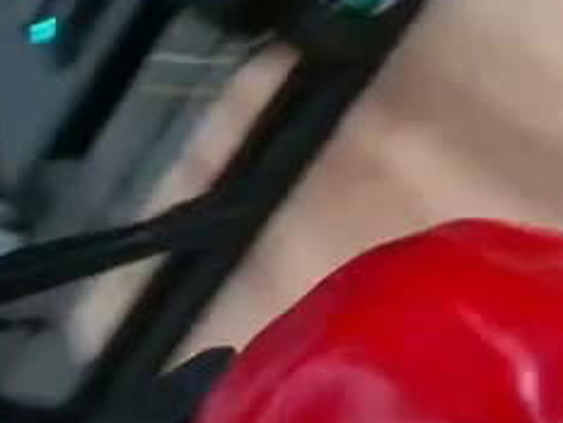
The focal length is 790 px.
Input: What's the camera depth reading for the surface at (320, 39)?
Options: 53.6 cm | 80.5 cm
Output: 53.6 cm
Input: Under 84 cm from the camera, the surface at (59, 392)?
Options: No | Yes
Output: Yes
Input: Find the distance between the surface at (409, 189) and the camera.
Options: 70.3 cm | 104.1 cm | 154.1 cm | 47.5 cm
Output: 47.5 cm
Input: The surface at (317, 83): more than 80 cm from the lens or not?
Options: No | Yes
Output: No
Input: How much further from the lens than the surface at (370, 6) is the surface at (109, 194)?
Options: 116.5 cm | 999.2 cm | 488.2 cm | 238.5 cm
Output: 238.5 cm
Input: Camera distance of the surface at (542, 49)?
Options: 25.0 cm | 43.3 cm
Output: 43.3 cm
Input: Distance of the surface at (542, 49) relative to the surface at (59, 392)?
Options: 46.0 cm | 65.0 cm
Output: 46.0 cm
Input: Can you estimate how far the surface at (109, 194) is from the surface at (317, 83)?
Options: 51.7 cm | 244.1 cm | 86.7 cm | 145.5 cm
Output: 244.1 cm
